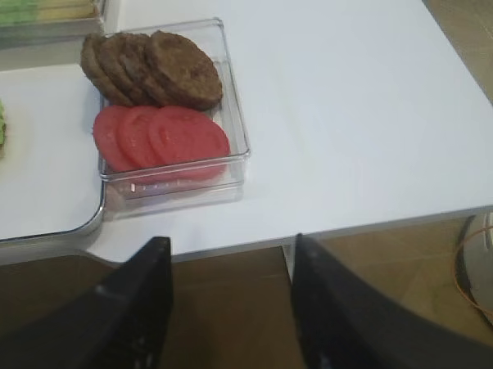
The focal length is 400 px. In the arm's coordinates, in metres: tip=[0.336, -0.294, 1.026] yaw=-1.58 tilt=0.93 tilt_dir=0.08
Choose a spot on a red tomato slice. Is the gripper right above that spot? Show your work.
Red tomato slice: pixel (108, 120)
Where the gripper would land: (262, 362)
Error right in the picture: about -0.128 m
Error up in the picture: about 0.195 m
Picture right, in the arm's axes = (cos(yaw), sin(yaw)) = (cos(-1.58), sin(-1.58)) = (-0.009, -1.000)
Picture up, in the arm's axes = (-sin(yaw), cos(yaw)) = (1.000, -0.009)
Move = error right * picture right + error up * picture up = -0.128 * (-0.009, -1.000) + 0.195 * (1.000, -0.009) = (0.196, 0.126) m
Target = tip + move = (0.336, -0.294) + (0.196, 0.126) = (0.532, -0.168) m
Distance to move = sqrt(0.196^2 + 0.126^2) = 0.233 m
Lined up (within 0.02 m)? 0.233 >= 0.02, so no
